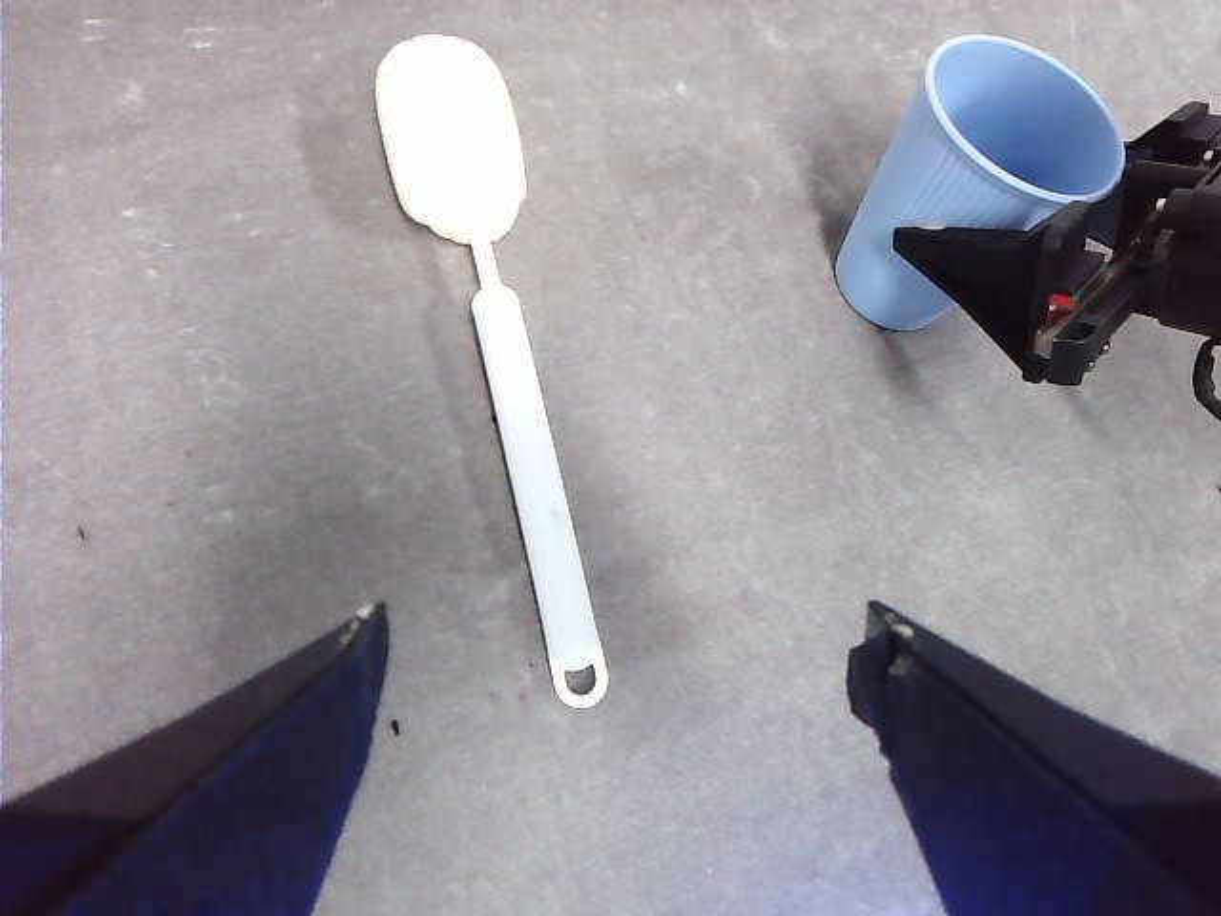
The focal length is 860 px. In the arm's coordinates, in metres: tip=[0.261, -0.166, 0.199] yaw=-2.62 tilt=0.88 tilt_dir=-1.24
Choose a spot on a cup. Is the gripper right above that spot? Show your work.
Cup: pixel (1006, 138)
Where the gripper would land: (503, 823)
Offset right in the image ≈ 0.190 m
Offset up in the image ≈ 0.268 m
Image right, in the arm's axes = (cos(yaw), sin(yaw)) = (cos(-2.62), sin(-2.62)) = (-0.867, -0.498)
Image up, in the arm's axes = (-sin(yaw), cos(yaw)) = (0.498, -0.867)
Move = offset right × image right + offset up × image up = 0.190 × (-0.867, -0.498) + 0.268 × (0.498, -0.867) = (-0.031, -0.327) m
Target = tip + move = (0.261, -0.166) + (-0.031, -0.327) = (0.230, -0.493) m
Distance to move = √((-0.031)² + (-0.327)²) = 0.328 m
Lined up (within 0.02 m)? 0.328 ≥ 0.02, so no
